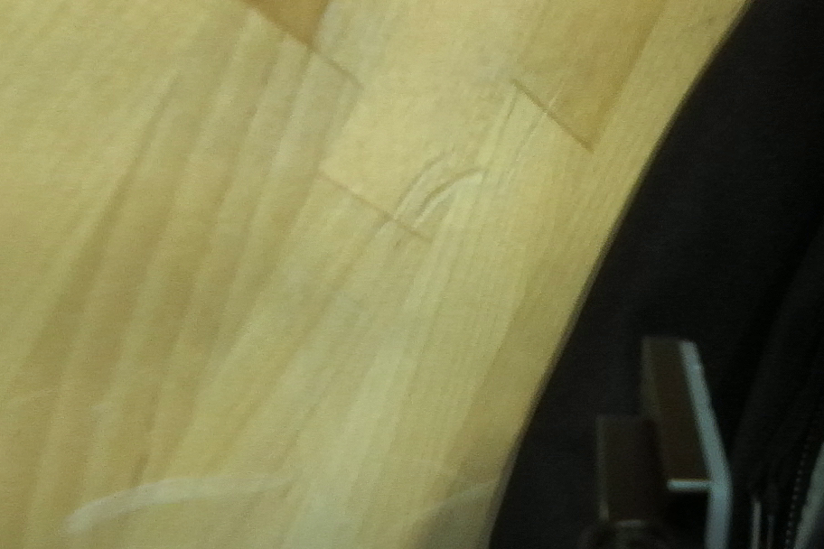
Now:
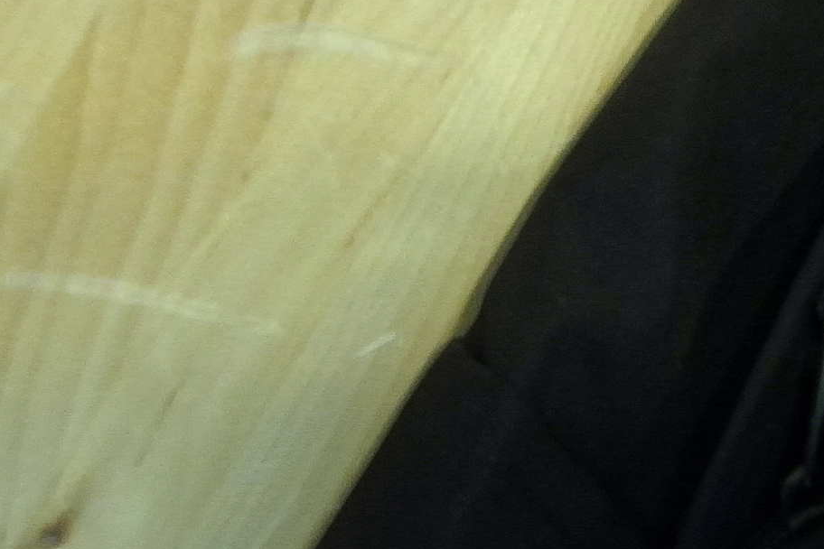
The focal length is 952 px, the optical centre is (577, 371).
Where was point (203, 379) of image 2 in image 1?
out of view
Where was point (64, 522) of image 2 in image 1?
out of view
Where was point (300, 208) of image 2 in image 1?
out of view
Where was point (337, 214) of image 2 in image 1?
out of view
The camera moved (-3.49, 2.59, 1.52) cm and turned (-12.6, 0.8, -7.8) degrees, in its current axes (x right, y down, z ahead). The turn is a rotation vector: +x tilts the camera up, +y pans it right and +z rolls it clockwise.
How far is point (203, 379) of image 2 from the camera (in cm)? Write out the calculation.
Match in image 1: out of view, so can't triangulate
Depth by eye ≈ 16.0 cm
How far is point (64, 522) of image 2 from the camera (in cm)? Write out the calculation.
Match in image 1: out of view, so can't triangulate
Depth by eye ≈ 15.6 cm
